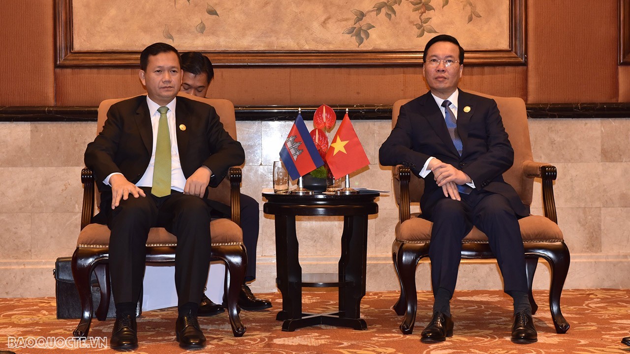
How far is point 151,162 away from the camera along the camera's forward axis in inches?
135

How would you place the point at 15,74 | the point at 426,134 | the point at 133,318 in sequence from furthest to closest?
the point at 15,74, the point at 426,134, the point at 133,318

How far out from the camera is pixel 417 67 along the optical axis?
15.5 ft

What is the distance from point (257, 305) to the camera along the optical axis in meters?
3.92

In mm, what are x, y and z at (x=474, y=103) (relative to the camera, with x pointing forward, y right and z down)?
(3719, 938, -435)

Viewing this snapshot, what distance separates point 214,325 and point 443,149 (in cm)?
160

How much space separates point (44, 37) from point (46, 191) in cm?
112

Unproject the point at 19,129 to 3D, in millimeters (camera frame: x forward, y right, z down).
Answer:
(4578, -2134, -344)

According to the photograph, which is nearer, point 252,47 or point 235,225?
point 235,225

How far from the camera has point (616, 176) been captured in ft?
15.6

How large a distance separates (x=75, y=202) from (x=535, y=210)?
3.42m

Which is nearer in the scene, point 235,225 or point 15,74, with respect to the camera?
point 235,225

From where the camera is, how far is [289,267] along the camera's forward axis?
335 centimetres

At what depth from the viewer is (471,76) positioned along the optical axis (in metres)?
4.73

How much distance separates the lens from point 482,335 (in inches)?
125

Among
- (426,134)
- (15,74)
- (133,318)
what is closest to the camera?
(133,318)

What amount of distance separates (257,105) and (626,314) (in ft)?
9.09

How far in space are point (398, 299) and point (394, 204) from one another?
0.95m

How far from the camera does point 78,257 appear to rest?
307cm

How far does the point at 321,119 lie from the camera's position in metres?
3.55

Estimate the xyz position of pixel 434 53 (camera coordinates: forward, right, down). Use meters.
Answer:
(3.68, 0.70, -0.72)

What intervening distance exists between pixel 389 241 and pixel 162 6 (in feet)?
7.92

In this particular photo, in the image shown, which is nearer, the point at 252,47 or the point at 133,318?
the point at 133,318
